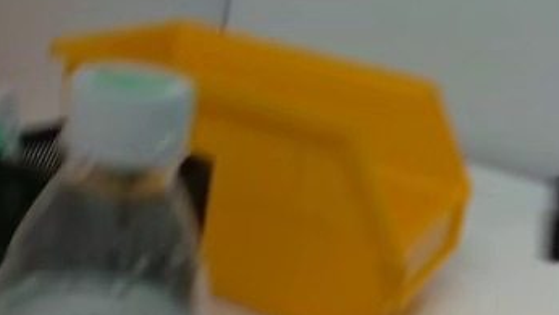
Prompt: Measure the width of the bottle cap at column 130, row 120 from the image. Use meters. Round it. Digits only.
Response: 0.03

